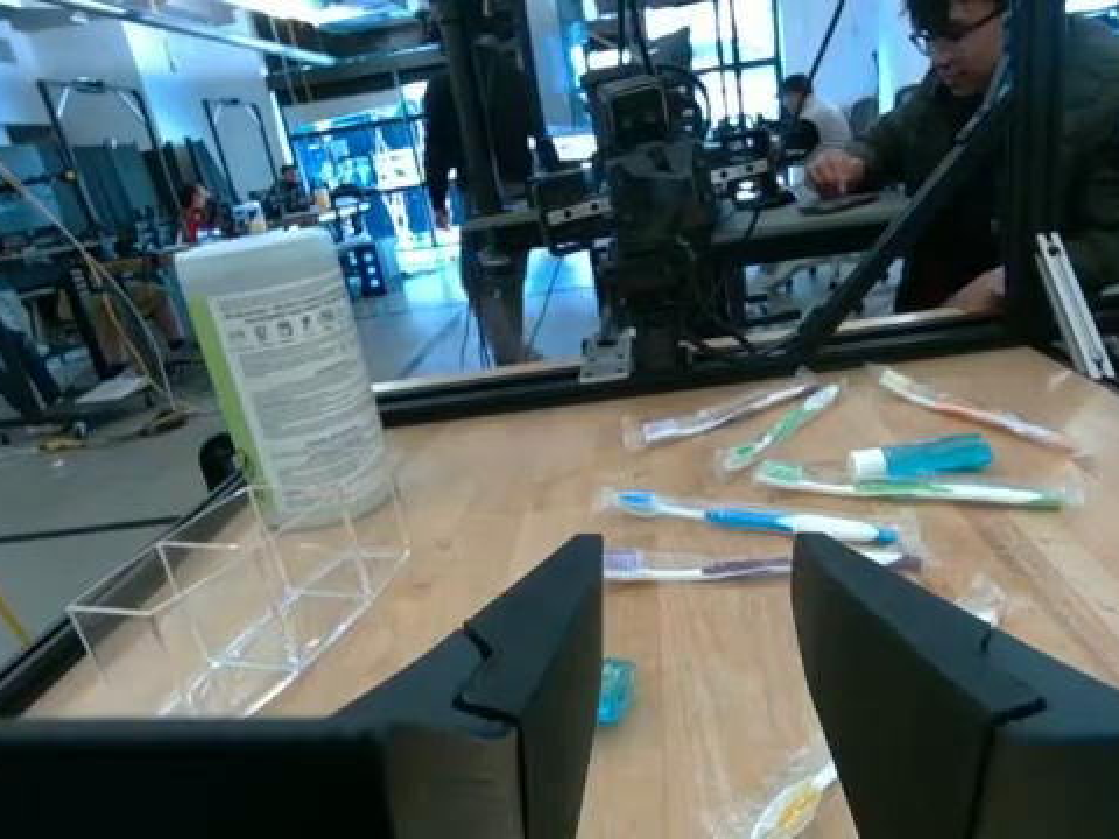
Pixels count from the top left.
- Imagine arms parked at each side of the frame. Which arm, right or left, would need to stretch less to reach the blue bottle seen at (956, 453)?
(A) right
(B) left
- A
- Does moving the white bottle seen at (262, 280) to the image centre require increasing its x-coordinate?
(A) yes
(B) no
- A
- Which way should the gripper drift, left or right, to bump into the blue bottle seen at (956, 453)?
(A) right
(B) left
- A
